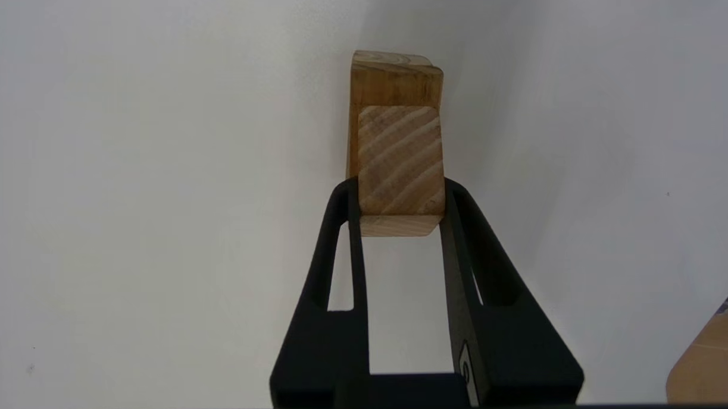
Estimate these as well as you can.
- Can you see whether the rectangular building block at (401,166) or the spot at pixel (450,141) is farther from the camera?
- The spot at pixel (450,141)
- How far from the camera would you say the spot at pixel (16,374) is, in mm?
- 274 mm
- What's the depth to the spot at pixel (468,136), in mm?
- 173 mm
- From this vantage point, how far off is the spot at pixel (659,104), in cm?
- 16.1 cm
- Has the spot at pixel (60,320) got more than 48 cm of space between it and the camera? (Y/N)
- N
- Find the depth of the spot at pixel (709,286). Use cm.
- 20.5 cm
